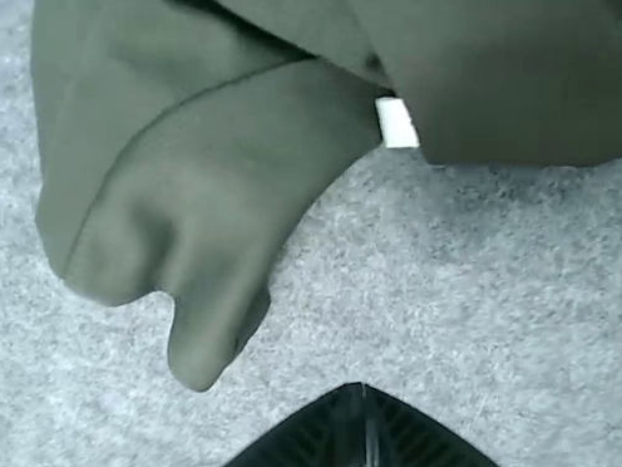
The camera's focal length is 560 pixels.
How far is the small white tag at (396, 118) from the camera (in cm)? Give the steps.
True span ≈ 1.2 cm
Edges: (392, 98), (402, 147)
Span in the image = sqrt((402 - 392)^2 + (147 - 98)^2) = 50 px
Distance from the camera = focal length * true span / span in the image = 560 * 1.2 / 50 = 13.4 cm
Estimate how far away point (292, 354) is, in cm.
18.8
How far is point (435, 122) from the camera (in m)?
0.13
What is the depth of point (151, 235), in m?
0.15
